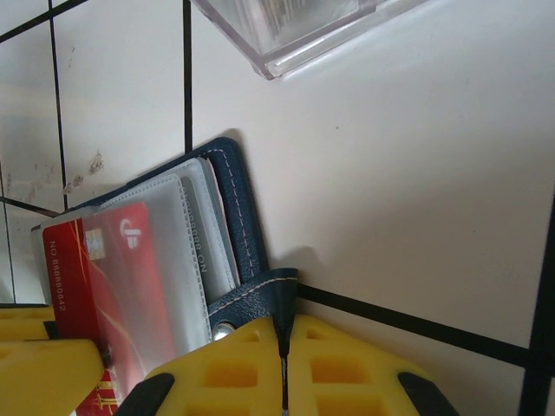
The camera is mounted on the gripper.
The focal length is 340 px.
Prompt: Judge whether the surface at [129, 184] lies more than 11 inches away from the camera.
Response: No.

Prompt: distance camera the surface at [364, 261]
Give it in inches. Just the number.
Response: 3.2

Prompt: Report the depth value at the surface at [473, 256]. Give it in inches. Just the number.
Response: 2.7

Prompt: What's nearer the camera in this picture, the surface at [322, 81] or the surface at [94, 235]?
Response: surface at [322, 81]

